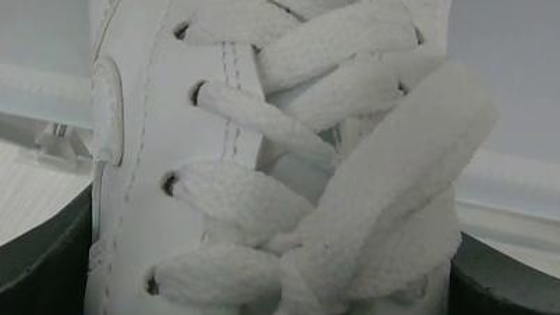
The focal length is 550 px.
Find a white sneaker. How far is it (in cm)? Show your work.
Position in the image: (289, 123)
Edges: (96, 153), (468, 157)
Span in the image = √((468 − 96)² + (157 − 153)²) = 372 px
Real span ≈ 6.0 cm
Depth = focal length × real span ÷ span in the image = 550 × 6.0 ÷ 372 = 8.9 cm
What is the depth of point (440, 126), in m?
0.075
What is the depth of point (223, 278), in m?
0.072
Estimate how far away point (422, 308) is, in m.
0.076
